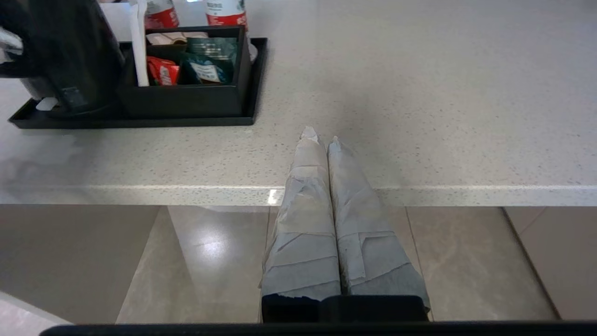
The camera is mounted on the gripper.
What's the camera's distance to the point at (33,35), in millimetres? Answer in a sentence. In this image, the depth of the point at (33,35) is roughly 328 mm.
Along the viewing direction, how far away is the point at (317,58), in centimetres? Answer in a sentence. Looking through the camera, the point at (317,58) is about 50.5 cm away.
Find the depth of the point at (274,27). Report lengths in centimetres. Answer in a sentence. The distance between the lens and the point at (274,27) is 58.8 cm.
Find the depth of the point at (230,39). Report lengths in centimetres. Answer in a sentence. Relative to the camera, the point at (230,39) sits at a depth of 42.1 cm.
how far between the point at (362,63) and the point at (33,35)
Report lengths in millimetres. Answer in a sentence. Measured in 3D, the distance from the point at (362,63) to the point at (33,35) is 424 mm.
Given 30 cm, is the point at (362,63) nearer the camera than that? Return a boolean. false
